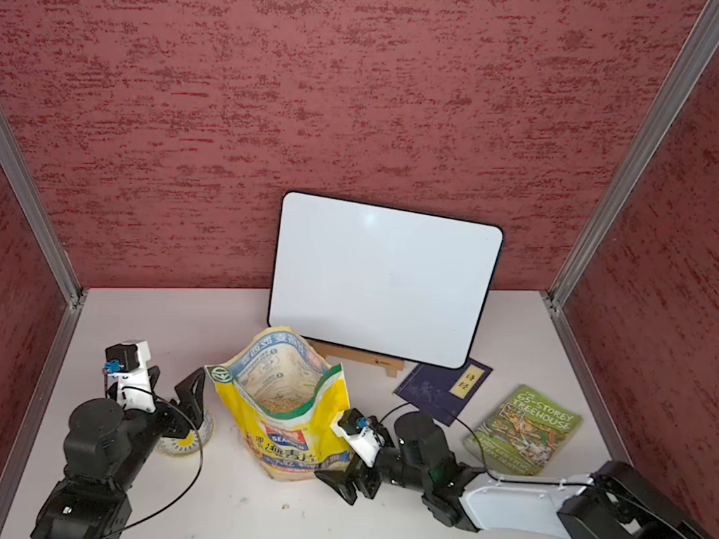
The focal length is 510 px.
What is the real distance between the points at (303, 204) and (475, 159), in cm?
35.0
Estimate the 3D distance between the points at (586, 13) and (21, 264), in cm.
111.4
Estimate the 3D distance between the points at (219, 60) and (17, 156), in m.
0.44
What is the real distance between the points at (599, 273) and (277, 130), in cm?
76.5
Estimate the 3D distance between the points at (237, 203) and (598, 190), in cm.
75.3
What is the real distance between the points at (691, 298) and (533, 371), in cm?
31.0
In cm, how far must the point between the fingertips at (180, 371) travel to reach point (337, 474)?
29.0
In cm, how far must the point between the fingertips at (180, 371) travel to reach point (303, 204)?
42.2
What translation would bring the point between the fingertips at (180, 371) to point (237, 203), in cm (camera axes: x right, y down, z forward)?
4.7, -33.5, 33.2
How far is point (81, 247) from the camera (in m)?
1.17
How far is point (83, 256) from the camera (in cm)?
118.9
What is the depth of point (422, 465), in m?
0.71
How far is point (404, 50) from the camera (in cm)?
84.3
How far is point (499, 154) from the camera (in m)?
0.99
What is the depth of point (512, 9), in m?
0.80
